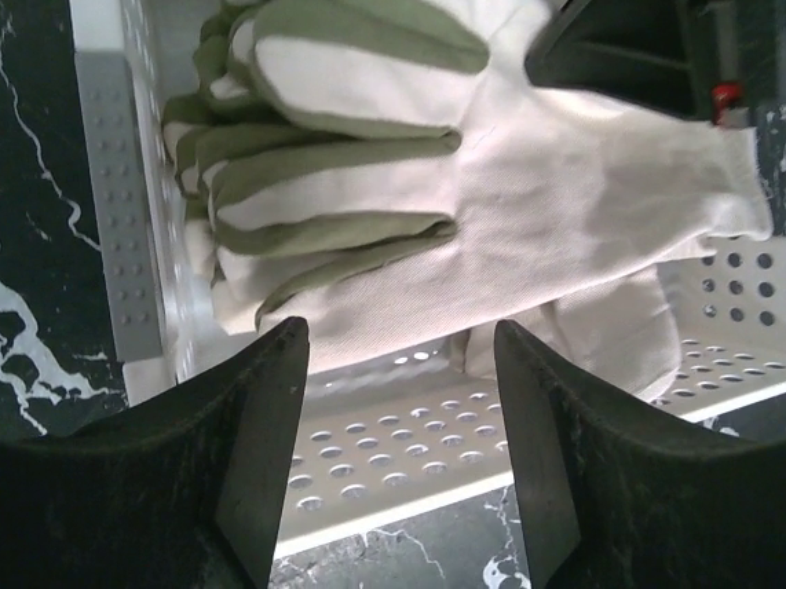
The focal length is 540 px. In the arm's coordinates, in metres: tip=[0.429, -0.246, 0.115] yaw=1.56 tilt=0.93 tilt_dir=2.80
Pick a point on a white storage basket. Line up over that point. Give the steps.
White storage basket: at (354, 475)
Spot straight below the gripper: (347, 314)
Offset right in the picture ≈ 0.001 m
Offset up in the picture ≈ -0.057 m
Picture right, in the arm's axes = (cos(yaw), sin(yaw)) = (cos(1.56), sin(1.56)) = (0.011, 1.000)
Picture up, in the arm's axes = (-sin(yaw), cos(yaw)) = (-1.000, 0.011)
Move = offset right * picture right + offset up * picture up = 0.001 * (0.011, 1.000) + (-0.057) * (-1.000, 0.011) = (0.057, 0.000) m
Target = tip + move = (0.429, -0.246) + (0.057, 0.000) = (0.486, -0.246) m
Length of the move = sqrt(0.057^2 + 0.000^2) = 0.057 m
Lined up before the move (within 0.02 m)? 0.057 >= 0.02, so no
